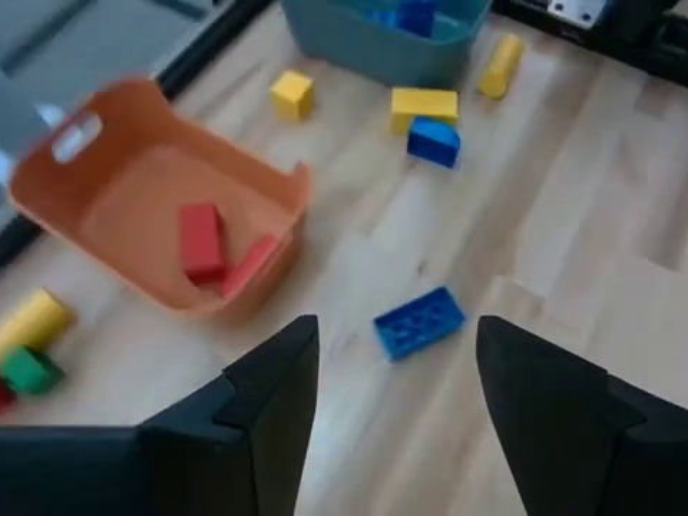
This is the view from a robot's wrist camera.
Input: Estimate depth: pixel (68,144).
Output: The depth is 37.4 centimetres.
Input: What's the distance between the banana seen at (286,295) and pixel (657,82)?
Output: I can't find the banana in this picture.
Input: What's the extra depth of pixel (174,60) beyond pixel (619,301)?
Output: 9.4 centimetres.
Input: Is pixel (310,126) nearer the camera than the loose blue brick seen at (420,323), or is it the reverse?
Output: The loose blue brick seen at (420,323) is nearer the lens.
